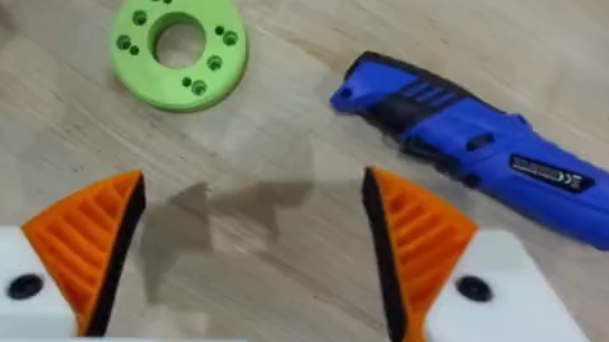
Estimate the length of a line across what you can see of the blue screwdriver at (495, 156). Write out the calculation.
Actual size: about 4.7 cm
Edges: (478, 190), (518, 115)
Size in pixels = sqrt((518 - 478)^2 + (190 - 115)^2) = 85 px
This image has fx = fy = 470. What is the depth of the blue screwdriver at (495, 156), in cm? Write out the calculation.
Distance from the camera = focal length * actual size / size in pixels = 470 * 4.7 / 85 = 26.0 cm
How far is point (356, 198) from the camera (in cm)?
31.6
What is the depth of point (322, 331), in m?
0.310
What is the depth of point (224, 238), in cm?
31.4
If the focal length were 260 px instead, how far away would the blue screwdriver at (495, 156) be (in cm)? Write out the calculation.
Distance from the camera = focal length * actual size / size in pixels = 260 * 4.7 / 85 = 14.4 cm
